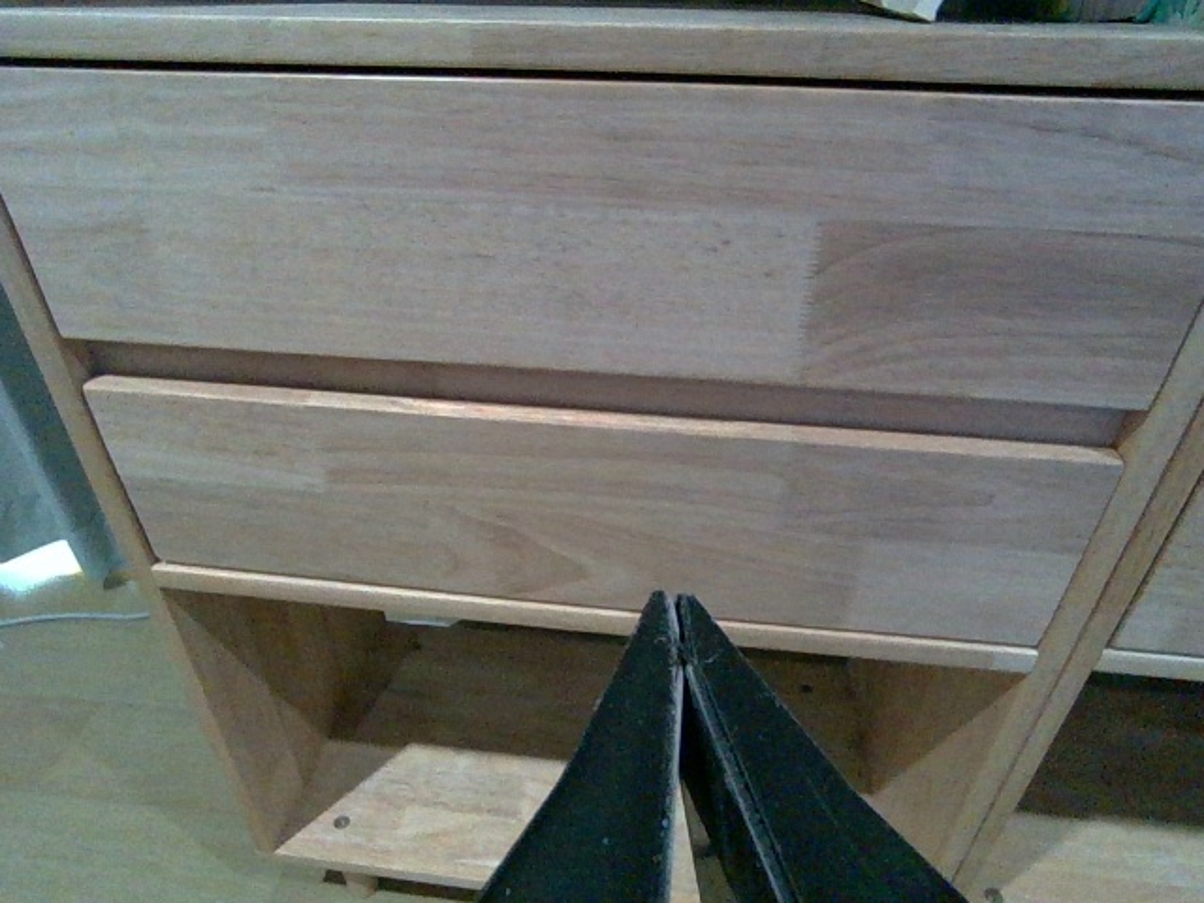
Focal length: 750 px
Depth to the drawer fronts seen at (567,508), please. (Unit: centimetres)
Approximately 40.9cm.
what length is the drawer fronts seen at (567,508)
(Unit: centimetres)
Approximately 53.6cm.
